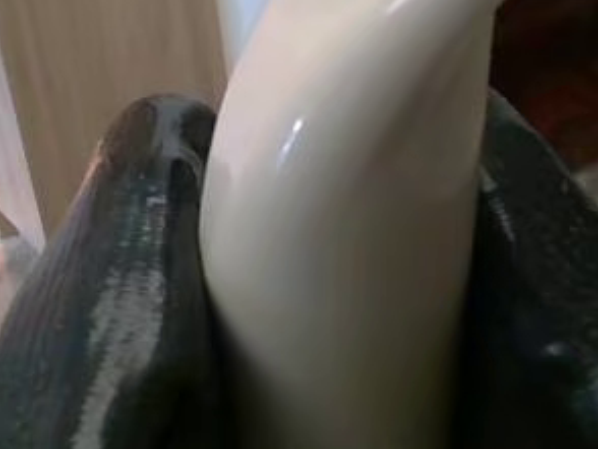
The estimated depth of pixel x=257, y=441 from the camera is 7 cm.
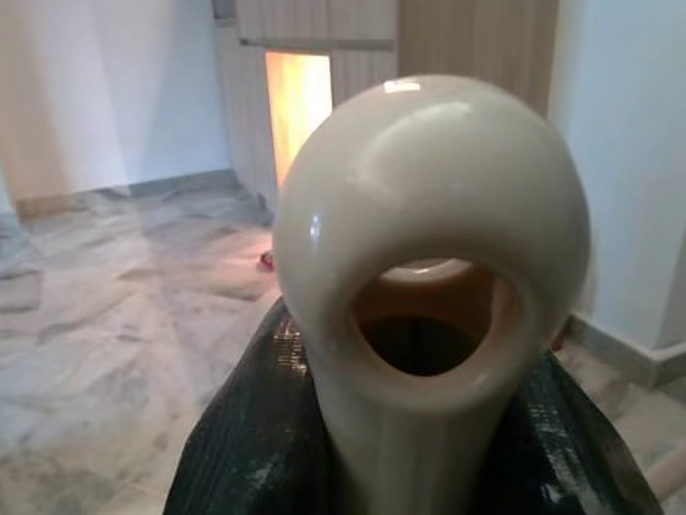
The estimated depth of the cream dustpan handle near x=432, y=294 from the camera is 6 cm.
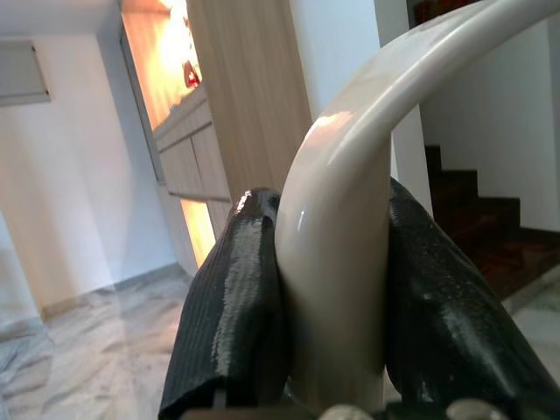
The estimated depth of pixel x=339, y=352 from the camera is 7 cm.
